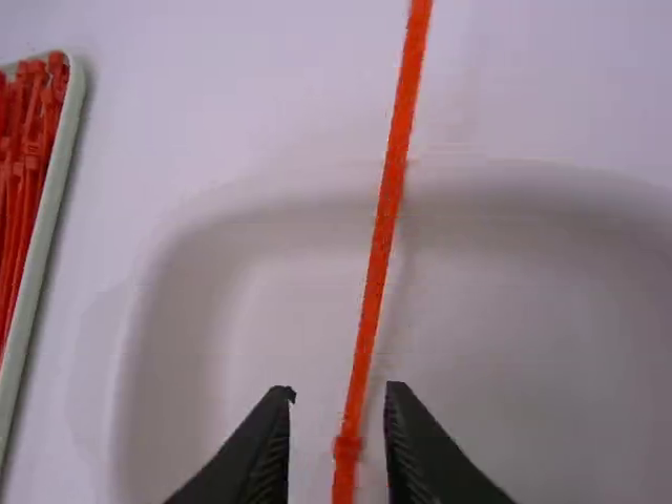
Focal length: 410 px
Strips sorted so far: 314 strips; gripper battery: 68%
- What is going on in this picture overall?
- A long, thin red strip that looks like a cable tie stretches over a shallow white dish with rounded corners. At the left edge, a pale container holds a bunch of similar red strips. Two dark gripper tips point in from the bottom, on either side of the lone strip.
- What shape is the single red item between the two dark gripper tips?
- It is a long, thin, nearly straight strip with a small bump near its lower end.
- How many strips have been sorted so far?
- 314 strips
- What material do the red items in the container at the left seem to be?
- Plastic
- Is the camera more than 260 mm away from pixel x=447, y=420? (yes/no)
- No.
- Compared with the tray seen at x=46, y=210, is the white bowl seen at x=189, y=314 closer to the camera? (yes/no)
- Yes.
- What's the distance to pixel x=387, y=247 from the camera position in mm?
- ~156 mm.
